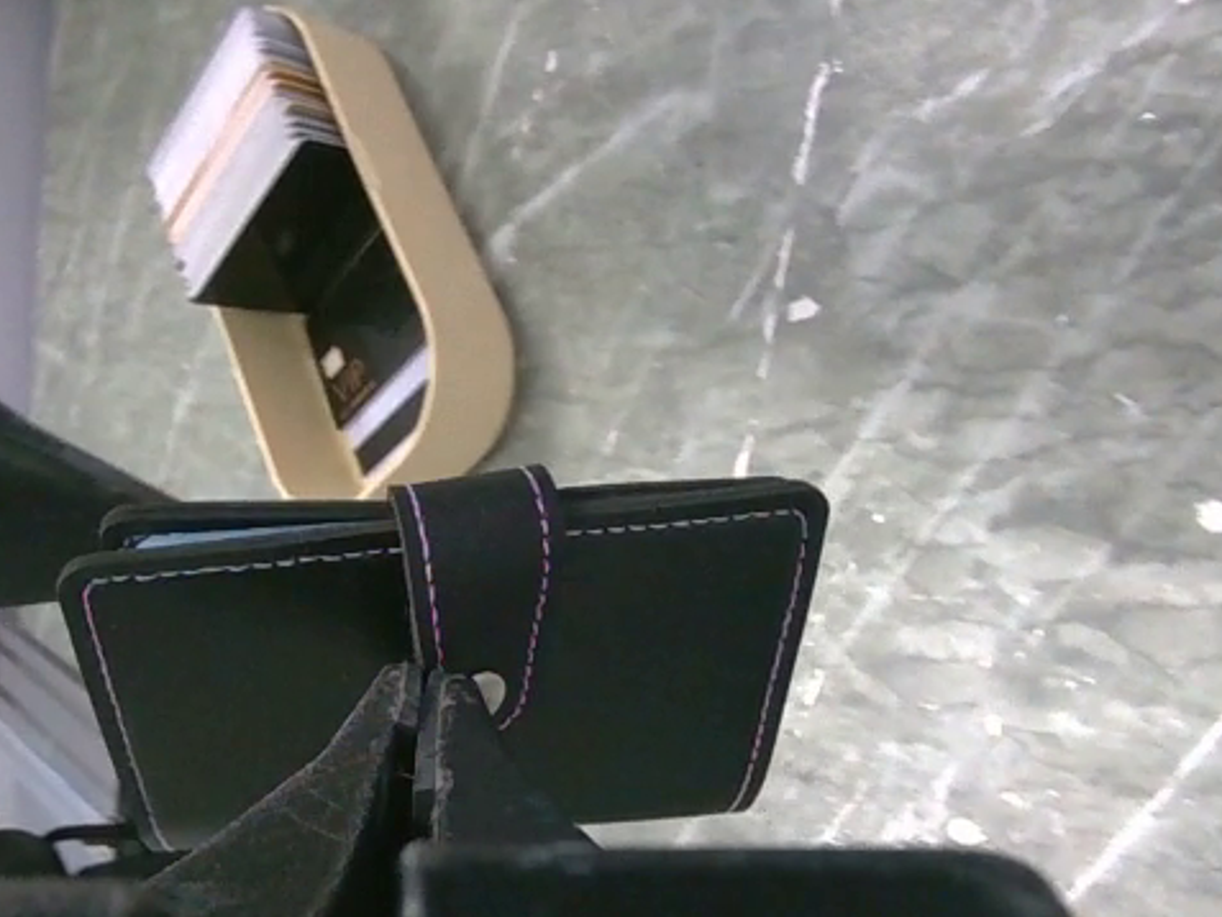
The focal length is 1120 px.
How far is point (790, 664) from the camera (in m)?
0.165
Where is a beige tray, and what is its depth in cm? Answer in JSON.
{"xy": [477, 334], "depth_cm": 36.0}
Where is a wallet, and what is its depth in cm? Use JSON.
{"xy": [447, 626], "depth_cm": 15.2}
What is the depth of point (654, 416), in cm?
34.0
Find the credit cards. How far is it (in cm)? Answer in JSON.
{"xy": [252, 137], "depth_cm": 38.3}
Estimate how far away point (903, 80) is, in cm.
27.8
